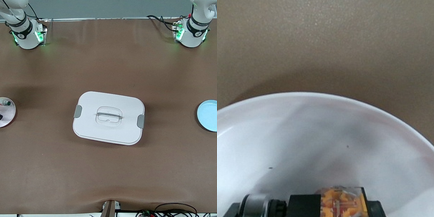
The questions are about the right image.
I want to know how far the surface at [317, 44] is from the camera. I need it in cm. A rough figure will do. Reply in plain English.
From the lens, the surface at [317, 44] is about 15 cm away.
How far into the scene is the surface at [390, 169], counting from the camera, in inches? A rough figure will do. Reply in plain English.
The distance between the lens and the surface at [390, 169] is 6 in.
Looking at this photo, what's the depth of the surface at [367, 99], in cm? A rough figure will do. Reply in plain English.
The z-distance from the camera to the surface at [367, 99] is 16 cm.
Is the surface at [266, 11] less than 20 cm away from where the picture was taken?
Yes.
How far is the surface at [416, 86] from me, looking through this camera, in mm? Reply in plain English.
The distance between the lens and the surface at [416, 86] is 156 mm.
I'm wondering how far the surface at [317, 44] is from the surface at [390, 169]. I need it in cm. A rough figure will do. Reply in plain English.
The distance of the surface at [390, 169] from the surface at [317, 44] is about 8 cm.
